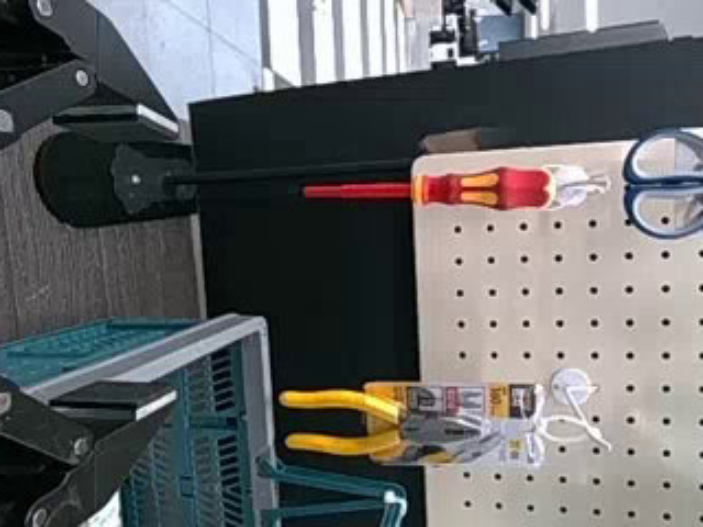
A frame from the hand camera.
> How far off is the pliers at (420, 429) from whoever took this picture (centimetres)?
37.1 centimetres
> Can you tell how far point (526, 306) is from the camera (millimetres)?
417 millimetres
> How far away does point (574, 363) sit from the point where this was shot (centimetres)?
40.9 centimetres
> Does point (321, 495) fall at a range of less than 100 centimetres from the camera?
Yep
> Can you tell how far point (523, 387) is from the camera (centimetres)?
35.2 centimetres
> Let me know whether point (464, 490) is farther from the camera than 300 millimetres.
Yep
